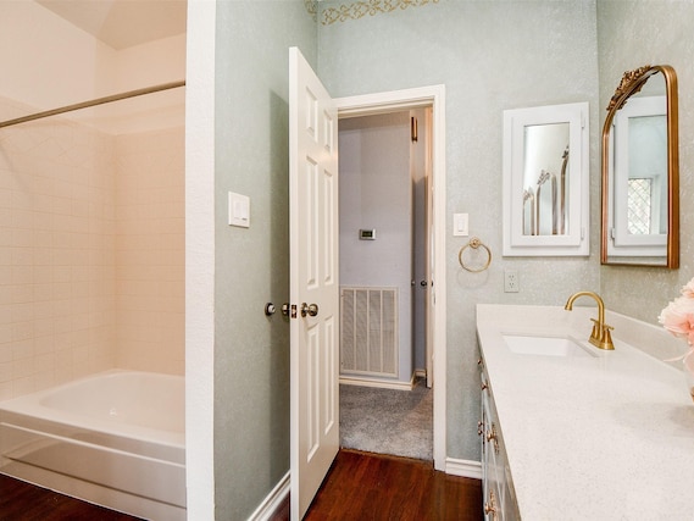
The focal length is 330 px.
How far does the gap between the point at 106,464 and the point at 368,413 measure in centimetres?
157

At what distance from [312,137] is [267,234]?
1.65 ft

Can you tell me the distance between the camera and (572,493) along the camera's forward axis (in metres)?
0.43

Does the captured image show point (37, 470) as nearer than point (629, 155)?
No

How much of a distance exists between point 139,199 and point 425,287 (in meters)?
2.43

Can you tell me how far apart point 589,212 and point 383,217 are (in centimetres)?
165

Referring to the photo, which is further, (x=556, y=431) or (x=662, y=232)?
(x=662, y=232)

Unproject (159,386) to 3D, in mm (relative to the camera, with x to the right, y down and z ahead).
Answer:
(-1240, 834, 2250)

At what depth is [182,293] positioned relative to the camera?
2221 mm

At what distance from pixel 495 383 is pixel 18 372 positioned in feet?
8.00

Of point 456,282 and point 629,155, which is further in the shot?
point 456,282

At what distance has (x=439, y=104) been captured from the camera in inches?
69.3

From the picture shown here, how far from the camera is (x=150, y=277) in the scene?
2.31m

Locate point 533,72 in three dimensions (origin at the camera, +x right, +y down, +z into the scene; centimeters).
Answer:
(96, -96, 165)

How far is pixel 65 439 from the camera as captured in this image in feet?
5.30

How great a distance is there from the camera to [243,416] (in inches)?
51.6

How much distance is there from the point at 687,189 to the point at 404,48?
149 cm

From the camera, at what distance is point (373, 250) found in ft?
9.86

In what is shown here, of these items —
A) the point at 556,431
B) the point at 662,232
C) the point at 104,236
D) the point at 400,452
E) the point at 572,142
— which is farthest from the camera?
the point at 104,236

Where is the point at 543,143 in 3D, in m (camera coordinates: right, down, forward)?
(1.00, -0.59, 1.62)

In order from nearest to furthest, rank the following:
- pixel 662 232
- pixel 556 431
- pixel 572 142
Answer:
pixel 556 431
pixel 662 232
pixel 572 142

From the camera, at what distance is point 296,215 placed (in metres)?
1.35

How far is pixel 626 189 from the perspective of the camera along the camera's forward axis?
50.6 inches
